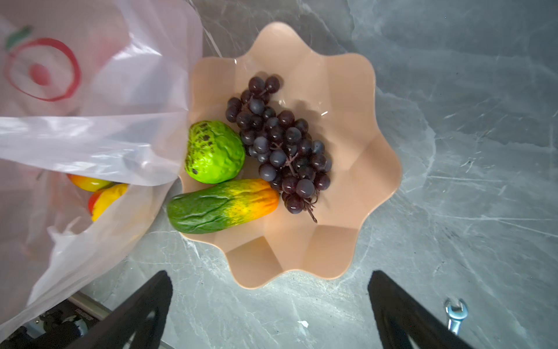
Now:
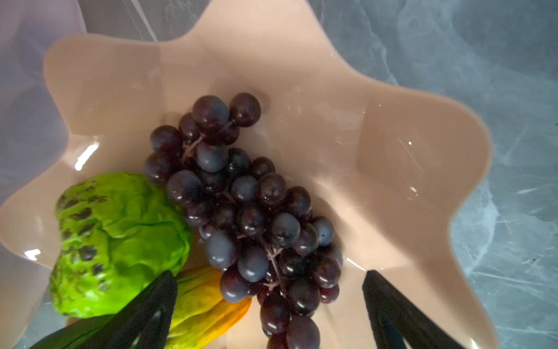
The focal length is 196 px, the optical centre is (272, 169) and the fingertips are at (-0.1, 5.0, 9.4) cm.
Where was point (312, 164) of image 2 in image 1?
[310, 112]
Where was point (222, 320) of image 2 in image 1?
[261, 199]
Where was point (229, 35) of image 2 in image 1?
[264, 49]
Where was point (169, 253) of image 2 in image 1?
[236, 150]
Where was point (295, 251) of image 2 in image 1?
[299, 152]
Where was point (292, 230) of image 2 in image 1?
[296, 134]
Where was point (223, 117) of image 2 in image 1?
[262, 86]
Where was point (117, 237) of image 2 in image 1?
[217, 134]
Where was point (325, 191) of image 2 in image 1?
[319, 128]
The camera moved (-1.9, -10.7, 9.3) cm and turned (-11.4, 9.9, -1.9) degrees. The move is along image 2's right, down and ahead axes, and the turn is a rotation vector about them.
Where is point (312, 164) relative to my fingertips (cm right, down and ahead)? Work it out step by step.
Same point in image 1: (310, 112)
Lens distortion: small, but non-square pixels can throw off triangulation
Depth: about 13.4 cm
Right of the camera = (x - centre x) * depth / focal length = (312 - 272) * 13.4 / 196 = 2.7 cm
Down from the camera = (y - centre y) * depth / focal length = (164 - 169) * 13.4 / 196 = -0.3 cm
From the fingertips = (right, down, depth) - fingertips = (2.7, -0.3, 13.4) - (-0.1, 5.0, 9.4) = (2.8, -5.3, 4.0) cm
Would closing now pinch that exact spot? no
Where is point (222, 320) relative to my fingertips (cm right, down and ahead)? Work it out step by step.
Same point in image 1: (261, 199)
Lens distortion: small
With the camera's turn undone = (261, 199) rotated by (11.4, -9.9, 1.9) degrees = (226, 159)
Shift in y = 159 - 320 = -161 px
Pixels from centre = 159 - 169 = -10 px
Depth = (focal length * move down - pixels from centre * move ahead) / shift = (196 * (-10.7) - (-10) * 9.3) / (-161) = (-2097.2 - (-93)) / (-161) = -2004.2 / (-161) = 12.4 cm
Right of the camera: about -3.2 cm
Down from the camera: about 9.0 cm
From the fingertips = (right, down, depth) - fingertips = (-3.2, 9.0, 12.4) - (-0.1, 5.0, 9.4) = (-3.1, 4.0, 3.0) cm
Would closing now pinch that exact spot? no
